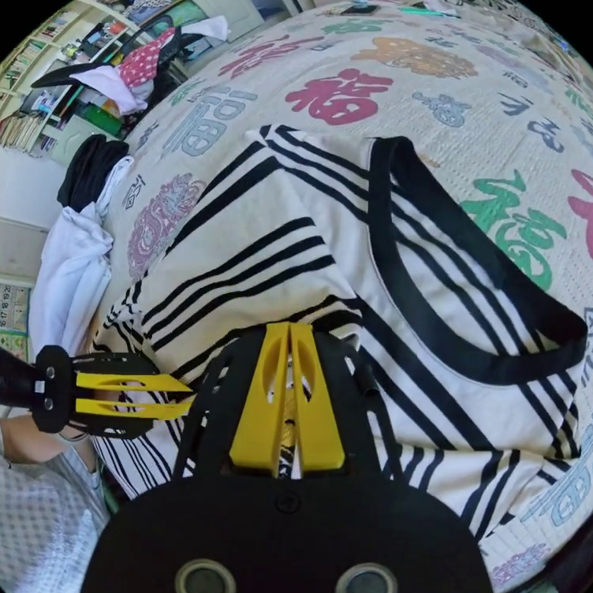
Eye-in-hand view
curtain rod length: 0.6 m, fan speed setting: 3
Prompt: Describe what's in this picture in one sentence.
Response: A black gripper with yellow fingers reaches over a black and white striped garment laid on a pale cover with colorful Chinese characters, with a second similar gripper at left and piled clothes and shelves behind.

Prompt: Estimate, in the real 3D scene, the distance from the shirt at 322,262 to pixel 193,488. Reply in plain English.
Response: The segment joining the shirt at 322,262 and pixel 193,488 has a length of 5.8 in.

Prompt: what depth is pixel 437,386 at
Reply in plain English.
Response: In camera coordinates, pixel 437,386 has a depth of 4.9 in.

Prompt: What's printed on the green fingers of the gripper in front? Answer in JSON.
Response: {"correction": "the gripper's fingers are yellow, not green", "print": "none visible"}

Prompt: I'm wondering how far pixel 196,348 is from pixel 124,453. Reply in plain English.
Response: The vector from pixel 124,453 to pixel 196,348 has a length of 10.1 in.

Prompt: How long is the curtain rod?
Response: 0.6 m

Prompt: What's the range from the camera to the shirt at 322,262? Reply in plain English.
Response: The shirt at 322,262 sits 6.2 in from the camera.

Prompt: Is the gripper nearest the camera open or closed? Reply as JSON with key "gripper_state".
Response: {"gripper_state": "closed"}

